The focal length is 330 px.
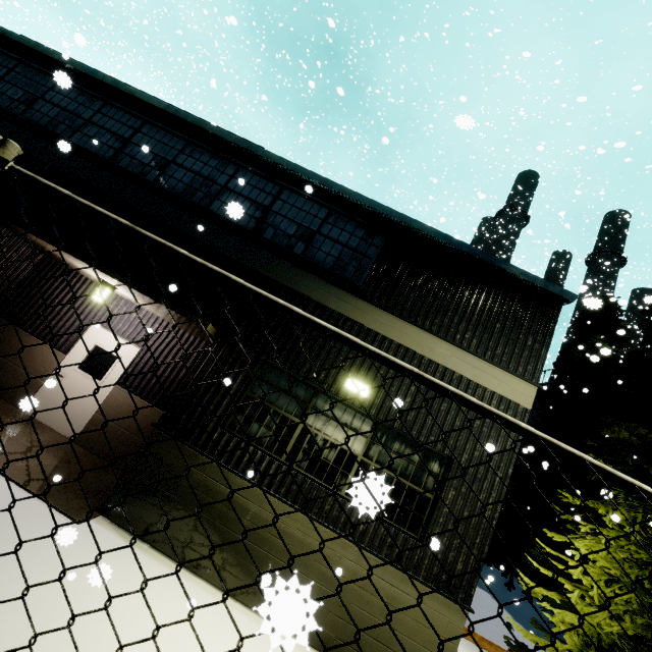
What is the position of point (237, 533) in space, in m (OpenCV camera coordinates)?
(-1.44, 3.39, 5.33)

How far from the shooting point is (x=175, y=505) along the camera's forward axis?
213 inches

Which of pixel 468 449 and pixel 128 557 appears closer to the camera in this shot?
pixel 128 557

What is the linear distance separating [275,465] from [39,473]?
13.0 ft

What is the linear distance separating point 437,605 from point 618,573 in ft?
15.0

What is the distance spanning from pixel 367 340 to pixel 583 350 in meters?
14.6

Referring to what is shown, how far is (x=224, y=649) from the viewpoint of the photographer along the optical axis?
4012 mm

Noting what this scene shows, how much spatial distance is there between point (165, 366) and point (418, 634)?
7.24m

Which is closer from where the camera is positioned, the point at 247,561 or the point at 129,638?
the point at 129,638

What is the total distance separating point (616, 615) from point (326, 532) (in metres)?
6.93

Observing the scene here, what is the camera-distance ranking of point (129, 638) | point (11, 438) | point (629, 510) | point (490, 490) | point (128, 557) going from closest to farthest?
point (129, 638) < point (128, 557) < point (490, 490) < point (11, 438) < point (629, 510)

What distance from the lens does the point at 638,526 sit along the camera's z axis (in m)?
7.25

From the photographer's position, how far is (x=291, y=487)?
5.58 m

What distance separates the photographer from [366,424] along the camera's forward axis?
6105 millimetres

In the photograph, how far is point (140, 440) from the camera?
7516mm

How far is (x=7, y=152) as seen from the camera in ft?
4.20

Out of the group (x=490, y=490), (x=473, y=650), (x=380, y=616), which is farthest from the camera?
(x=473, y=650)

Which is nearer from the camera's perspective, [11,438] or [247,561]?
[247,561]

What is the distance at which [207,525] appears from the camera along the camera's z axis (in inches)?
210

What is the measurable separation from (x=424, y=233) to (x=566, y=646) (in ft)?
29.5

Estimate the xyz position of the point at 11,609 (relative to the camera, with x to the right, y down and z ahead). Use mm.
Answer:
(-2988, 2698, 3100)

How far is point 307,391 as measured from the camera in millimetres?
6230

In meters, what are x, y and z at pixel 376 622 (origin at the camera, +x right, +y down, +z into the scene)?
(0.78, 4.61, 5.06)
